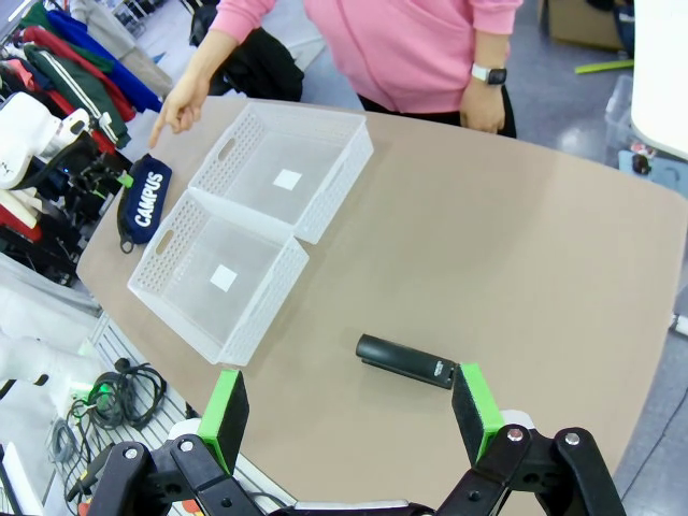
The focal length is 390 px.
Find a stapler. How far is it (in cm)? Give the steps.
Location: (409, 363)
Edges: (401, 374), (410, 347)
Span in the image = sqrt((410 - 401)**2 + (374 - 347)**2) = 28 px
True span ~ 3.2 cm
Depth = focal length * true span / span in the image = 390 * 3.2 / 28 = 44.6 cm
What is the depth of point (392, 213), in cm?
56.7
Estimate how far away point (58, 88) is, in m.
1.285
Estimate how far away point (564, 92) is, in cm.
157.3
